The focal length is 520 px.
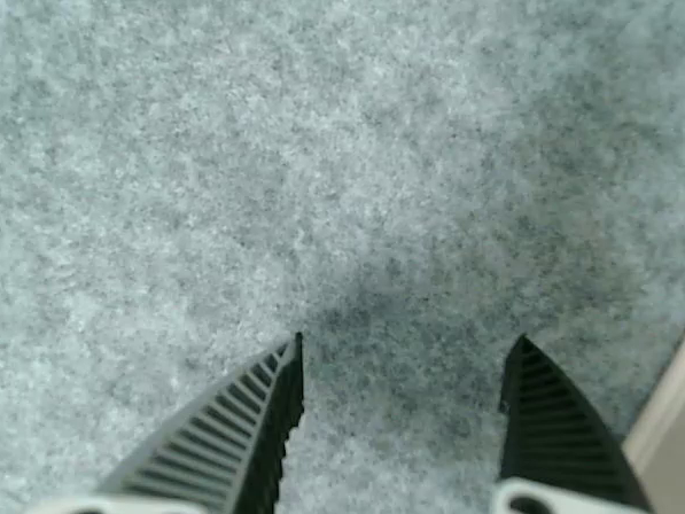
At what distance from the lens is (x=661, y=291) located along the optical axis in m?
0.142

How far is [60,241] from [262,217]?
0.055m

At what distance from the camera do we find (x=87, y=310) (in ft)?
0.477

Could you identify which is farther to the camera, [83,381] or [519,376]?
[83,381]

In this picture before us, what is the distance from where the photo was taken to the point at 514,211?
0.136 meters

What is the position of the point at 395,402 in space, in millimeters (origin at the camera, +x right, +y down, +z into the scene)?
(15, 42, 151)

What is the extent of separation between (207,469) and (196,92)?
0.294ft

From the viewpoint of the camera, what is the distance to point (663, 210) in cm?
13.6

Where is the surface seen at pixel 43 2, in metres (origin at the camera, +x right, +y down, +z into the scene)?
(-0.072, -0.061, 0.124)

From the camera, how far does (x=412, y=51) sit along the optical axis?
127 millimetres

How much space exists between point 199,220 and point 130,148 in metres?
0.025

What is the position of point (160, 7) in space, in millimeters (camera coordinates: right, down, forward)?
(-44, -60, 124)

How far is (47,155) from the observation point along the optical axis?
0.440 ft

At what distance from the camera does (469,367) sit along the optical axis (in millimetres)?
148

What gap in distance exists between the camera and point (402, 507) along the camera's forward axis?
0.162m

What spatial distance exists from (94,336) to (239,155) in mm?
67

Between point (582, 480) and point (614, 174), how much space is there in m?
0.084

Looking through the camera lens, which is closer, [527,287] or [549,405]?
[549,405]

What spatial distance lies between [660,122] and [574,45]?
29mm

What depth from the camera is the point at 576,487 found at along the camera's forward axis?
78mm
